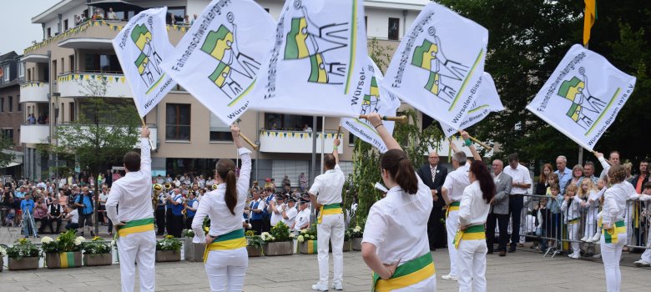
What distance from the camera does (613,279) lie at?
9477 mm

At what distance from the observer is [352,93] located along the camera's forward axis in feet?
23.8

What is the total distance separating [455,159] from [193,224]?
5.00 m

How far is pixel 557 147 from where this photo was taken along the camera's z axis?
24938 millimetres

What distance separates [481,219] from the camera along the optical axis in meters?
8.97

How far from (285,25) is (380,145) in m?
5.29

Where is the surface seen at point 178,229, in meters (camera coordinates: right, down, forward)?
(-4.80, 2.73, 23.84)

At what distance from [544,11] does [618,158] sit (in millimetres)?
15921

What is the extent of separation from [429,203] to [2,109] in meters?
66.5

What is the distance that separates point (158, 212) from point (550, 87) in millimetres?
16132

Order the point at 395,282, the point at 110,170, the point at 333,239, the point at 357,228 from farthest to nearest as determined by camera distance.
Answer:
the point at 110,170 → the point at 357,228 → the point at 333,239 → the point at 395,282

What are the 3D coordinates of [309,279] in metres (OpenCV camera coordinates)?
(-0.27, 2.23, 12.18)

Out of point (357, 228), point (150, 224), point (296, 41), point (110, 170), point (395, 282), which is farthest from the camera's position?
point (110, 170)

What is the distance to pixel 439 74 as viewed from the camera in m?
9.59

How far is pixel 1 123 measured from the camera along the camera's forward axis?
6519cm

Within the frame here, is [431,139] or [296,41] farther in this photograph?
[431,139]

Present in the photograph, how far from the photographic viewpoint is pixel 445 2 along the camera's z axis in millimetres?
29594

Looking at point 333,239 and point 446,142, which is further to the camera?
point 446,142

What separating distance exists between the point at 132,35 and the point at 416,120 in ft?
34.3

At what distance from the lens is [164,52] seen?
10211 millimetres

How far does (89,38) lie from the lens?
4159 cm

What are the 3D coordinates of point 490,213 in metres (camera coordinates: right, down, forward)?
(3.43, 1.41, 15.20)

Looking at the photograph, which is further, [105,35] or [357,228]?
[105,35]
